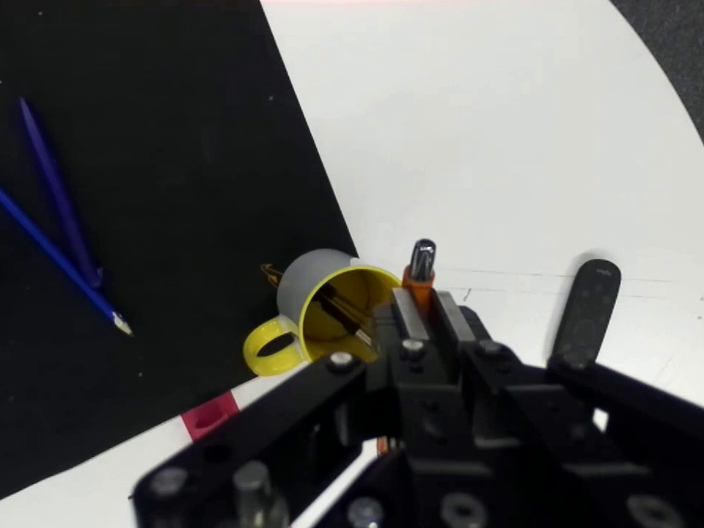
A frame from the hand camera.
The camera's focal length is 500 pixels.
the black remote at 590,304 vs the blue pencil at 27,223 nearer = blue pencil
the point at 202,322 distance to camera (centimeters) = 39.5
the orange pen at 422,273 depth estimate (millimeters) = 168
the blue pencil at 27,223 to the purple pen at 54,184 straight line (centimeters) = 3.4
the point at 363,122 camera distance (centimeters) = 41.5
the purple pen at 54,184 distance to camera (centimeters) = 34.2
